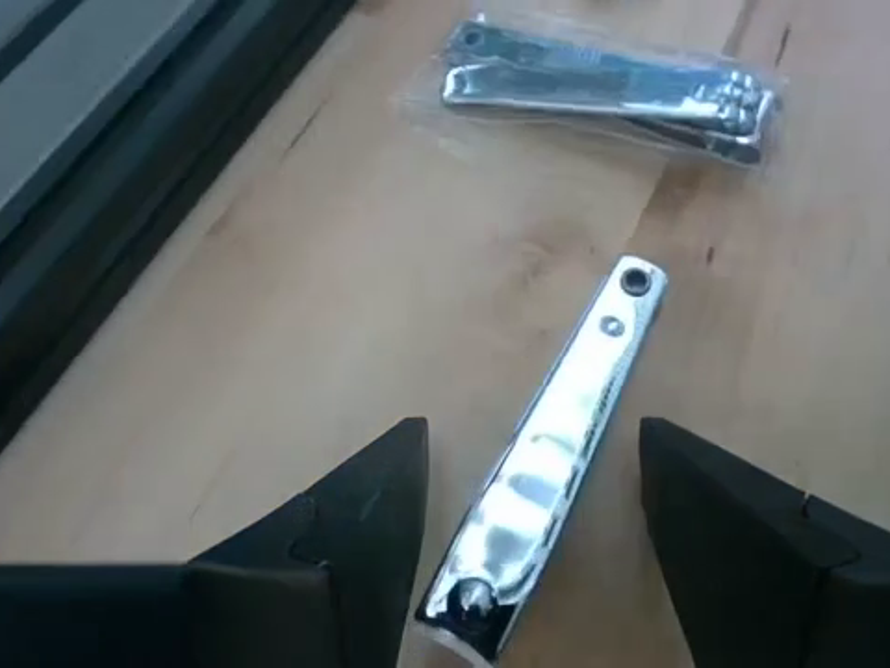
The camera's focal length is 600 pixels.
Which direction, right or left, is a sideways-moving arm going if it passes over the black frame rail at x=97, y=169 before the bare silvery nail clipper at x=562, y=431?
right
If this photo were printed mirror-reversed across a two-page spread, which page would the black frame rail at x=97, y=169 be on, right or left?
right
